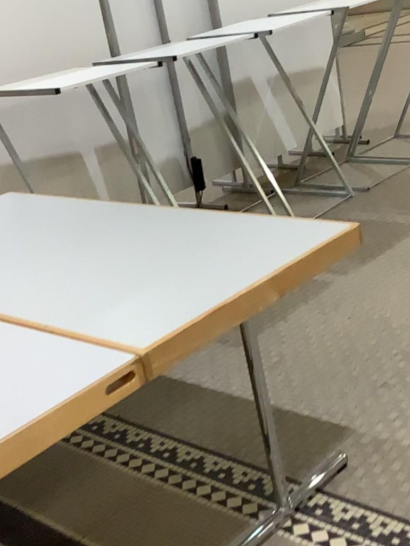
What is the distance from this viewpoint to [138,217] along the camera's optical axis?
8.95 ft

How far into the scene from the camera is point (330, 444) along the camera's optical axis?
2.66 m

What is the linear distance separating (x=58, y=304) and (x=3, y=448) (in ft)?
2.00

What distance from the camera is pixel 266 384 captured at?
10.1 ft

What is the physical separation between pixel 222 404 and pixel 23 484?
29.2 inches

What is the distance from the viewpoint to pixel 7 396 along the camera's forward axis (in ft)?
5.73

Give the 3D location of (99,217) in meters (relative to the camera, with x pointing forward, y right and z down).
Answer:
(2.82, -0.35, -0.18)

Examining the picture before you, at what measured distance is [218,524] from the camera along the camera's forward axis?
240 cm

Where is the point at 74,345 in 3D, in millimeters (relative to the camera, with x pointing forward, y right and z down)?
(1911, -288, 160)

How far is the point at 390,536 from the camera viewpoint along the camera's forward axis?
7.24ft

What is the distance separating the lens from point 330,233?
2.30m

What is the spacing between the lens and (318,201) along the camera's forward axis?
4916mm

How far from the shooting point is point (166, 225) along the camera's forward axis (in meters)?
2.58

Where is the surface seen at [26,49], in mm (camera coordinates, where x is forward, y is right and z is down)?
(4350, -898, -1130)
